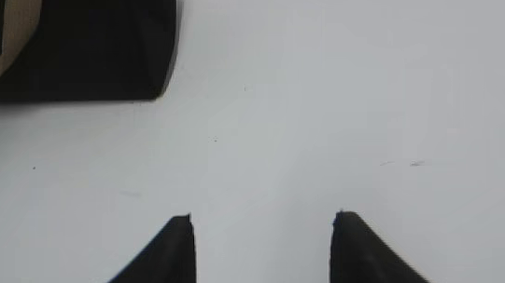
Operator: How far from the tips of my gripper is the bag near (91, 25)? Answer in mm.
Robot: 302 millimeters.
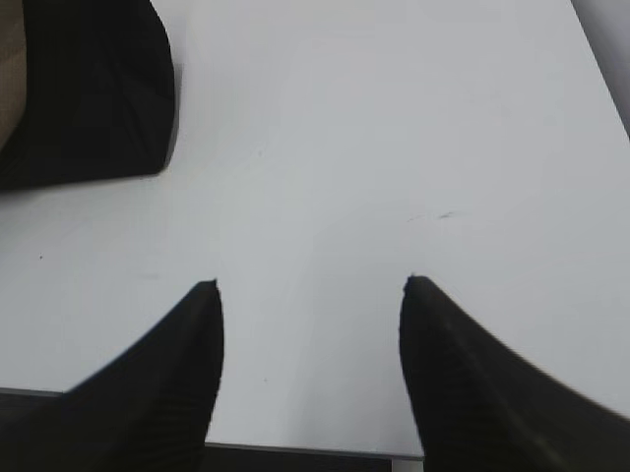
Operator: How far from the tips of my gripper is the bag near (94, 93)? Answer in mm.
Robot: 302 millimeters.
